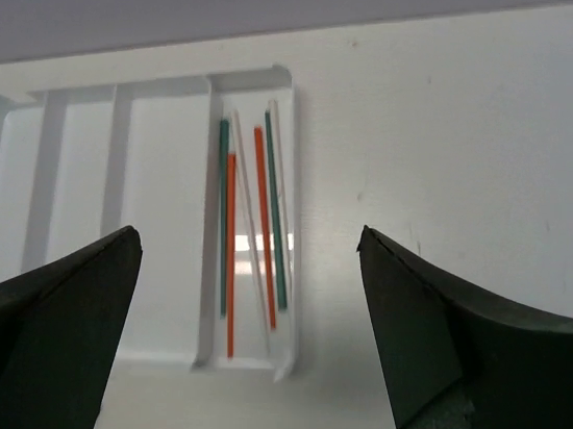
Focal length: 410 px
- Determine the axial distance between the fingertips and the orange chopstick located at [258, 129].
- 21.7 cm
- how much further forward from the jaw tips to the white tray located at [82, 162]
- 21.0 cm
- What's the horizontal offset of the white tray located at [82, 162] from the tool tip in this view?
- 18.8 cm to the left
